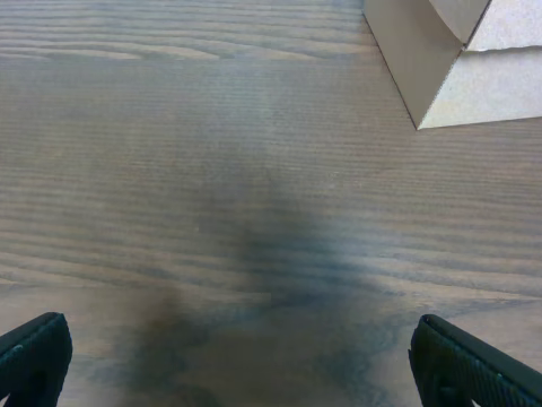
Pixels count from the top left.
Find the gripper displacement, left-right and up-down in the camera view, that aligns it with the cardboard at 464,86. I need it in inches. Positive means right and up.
+5.1, +1.6
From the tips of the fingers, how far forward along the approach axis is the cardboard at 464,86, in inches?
5.7
